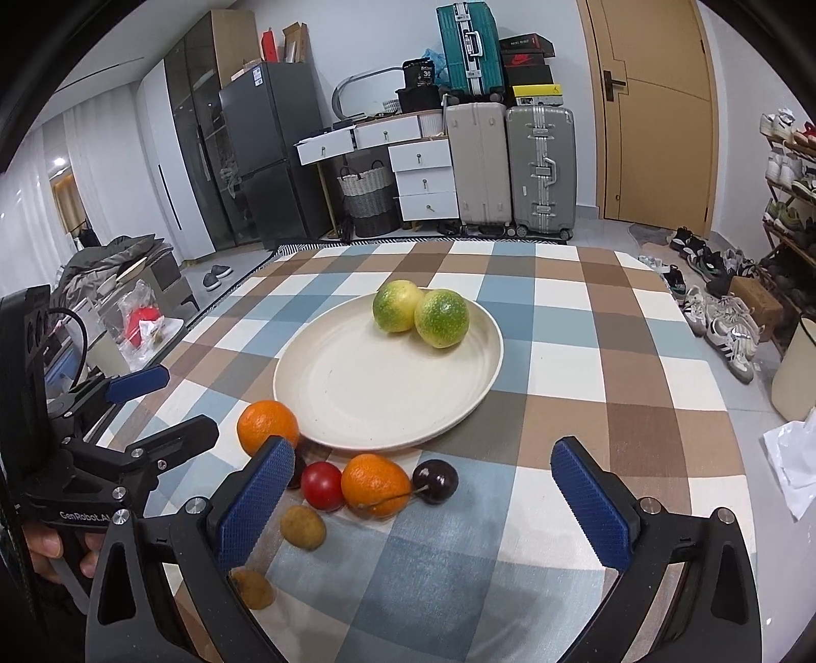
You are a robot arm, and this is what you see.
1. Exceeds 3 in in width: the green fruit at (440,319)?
No.
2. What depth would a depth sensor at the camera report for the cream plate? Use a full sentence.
The cream plate sits 12 in from the camera.
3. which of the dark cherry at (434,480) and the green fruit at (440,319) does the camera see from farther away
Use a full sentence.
Between the dark cherry at (434,480) and the green fruit at (440,319), the greater distance from the camera belongs to the green fruit.
